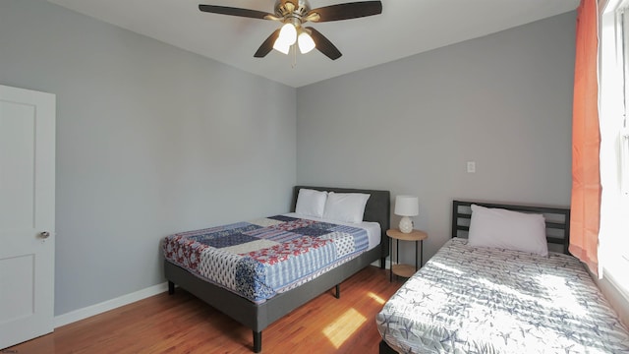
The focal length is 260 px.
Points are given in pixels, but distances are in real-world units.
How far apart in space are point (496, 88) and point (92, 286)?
4.42 m

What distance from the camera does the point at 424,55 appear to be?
313cm

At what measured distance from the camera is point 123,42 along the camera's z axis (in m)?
2.54

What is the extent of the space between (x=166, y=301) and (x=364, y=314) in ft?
6.52

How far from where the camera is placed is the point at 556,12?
91.9 inches

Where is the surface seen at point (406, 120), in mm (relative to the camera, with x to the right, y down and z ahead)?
(1178, -725, 3291)

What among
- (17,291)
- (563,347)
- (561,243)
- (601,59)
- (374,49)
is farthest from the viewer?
(374,49)

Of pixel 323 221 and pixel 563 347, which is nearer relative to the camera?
pixel 563 347

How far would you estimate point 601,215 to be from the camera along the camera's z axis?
150 cm

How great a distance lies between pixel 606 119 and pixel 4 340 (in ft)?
14.4

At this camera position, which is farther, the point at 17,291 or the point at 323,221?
the point at 323,221

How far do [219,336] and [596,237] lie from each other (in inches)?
105

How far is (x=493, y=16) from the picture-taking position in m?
2.39

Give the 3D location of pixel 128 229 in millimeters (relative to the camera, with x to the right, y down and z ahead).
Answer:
(-1881, 531, 2592)

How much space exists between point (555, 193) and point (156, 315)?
12.7 feet

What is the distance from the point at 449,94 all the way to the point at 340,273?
2361 mm

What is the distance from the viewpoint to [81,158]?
7.57ft

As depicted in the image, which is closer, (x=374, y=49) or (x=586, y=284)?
(x=586, y=284)

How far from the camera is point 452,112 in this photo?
9.69 feet

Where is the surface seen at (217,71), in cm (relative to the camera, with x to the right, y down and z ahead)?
(-125, -136, 331)

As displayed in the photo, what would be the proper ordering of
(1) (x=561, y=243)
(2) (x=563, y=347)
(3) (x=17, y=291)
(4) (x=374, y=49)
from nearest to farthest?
(2) (x=563, y=347), (3) (x=17, y=291), (1) (x=561, y=243), (4) (x=374, y=49)

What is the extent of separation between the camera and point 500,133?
8.75ft

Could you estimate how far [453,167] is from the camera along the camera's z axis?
2.96 metres
